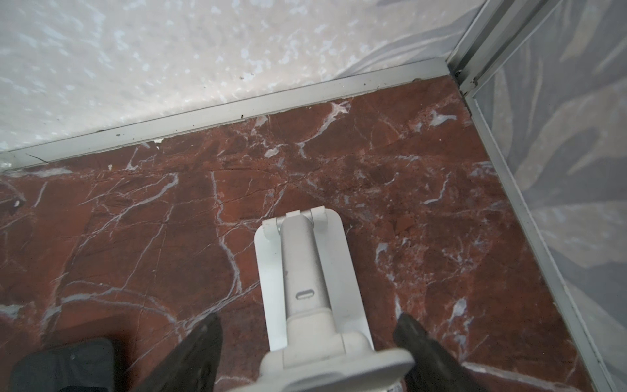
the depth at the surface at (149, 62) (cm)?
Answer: 17.9 cm.
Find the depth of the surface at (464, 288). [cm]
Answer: 15.9 cm.
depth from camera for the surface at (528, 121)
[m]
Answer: 0.204 m.
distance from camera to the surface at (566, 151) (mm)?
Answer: 180 mm.
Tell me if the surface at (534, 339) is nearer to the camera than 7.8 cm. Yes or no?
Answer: No.
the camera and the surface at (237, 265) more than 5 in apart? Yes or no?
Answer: Yes.
